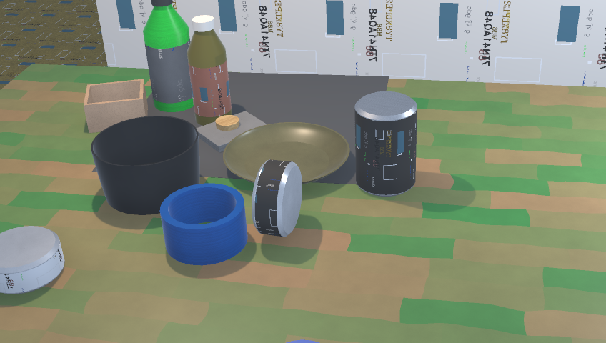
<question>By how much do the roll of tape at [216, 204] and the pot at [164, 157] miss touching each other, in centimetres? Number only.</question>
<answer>3</answer>
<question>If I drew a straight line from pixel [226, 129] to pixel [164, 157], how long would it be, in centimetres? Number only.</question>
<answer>11</answer>
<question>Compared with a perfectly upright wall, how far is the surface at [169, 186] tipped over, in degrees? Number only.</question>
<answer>5</answer>
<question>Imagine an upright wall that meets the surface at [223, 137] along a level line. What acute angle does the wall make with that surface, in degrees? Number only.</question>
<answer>90</answer>
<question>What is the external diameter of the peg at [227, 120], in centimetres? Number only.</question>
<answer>3</answer>
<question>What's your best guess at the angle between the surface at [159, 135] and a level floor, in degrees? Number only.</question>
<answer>86</answer>
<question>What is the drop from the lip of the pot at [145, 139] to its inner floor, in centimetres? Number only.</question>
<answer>6</answer>
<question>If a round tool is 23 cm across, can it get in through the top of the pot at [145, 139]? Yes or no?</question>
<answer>no</answer>
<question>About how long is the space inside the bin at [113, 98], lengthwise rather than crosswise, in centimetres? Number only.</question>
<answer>7</answer>
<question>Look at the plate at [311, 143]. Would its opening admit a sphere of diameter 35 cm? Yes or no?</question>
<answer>no</answer>
